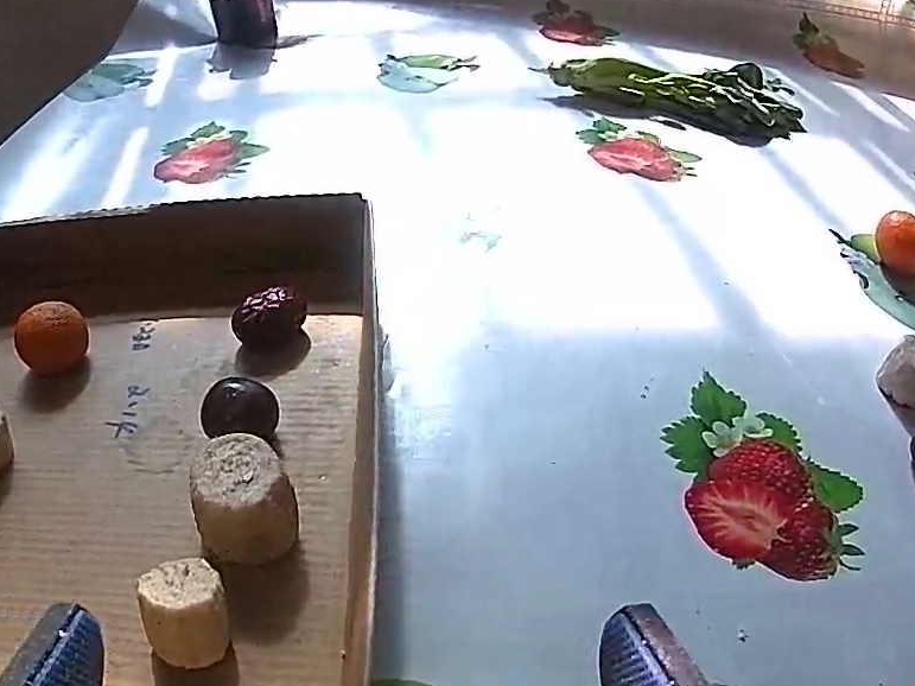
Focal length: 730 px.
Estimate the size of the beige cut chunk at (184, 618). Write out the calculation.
True size ≈ 3.1 cm
Opposite edges: (175, 561), (193, 669)
Size in the image = √((193 − 175)² + (669 − 561)²) = 109 px
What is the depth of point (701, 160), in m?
0.388
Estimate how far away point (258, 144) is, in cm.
43.4
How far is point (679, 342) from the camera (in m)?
0.278
